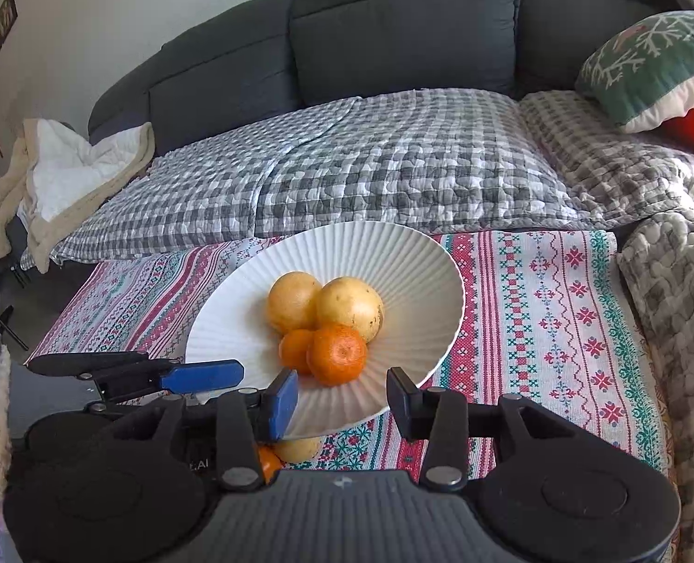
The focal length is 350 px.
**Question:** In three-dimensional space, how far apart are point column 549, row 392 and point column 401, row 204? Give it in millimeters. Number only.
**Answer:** 229

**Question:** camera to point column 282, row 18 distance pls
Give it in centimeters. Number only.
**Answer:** 75.8

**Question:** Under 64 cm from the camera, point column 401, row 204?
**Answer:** Yes

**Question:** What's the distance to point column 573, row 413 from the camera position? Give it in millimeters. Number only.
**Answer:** 159

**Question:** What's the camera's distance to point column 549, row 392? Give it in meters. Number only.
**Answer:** 0.179

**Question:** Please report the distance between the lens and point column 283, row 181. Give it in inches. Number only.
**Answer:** 16.5

